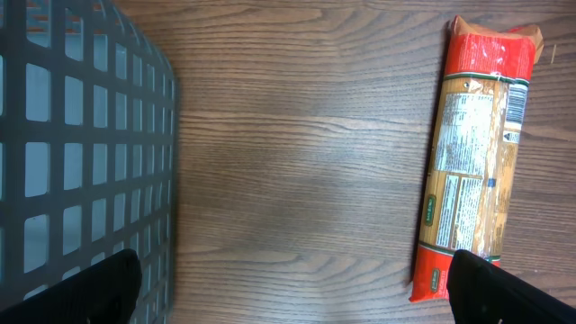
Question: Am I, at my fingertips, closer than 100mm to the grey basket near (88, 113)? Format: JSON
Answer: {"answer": false}

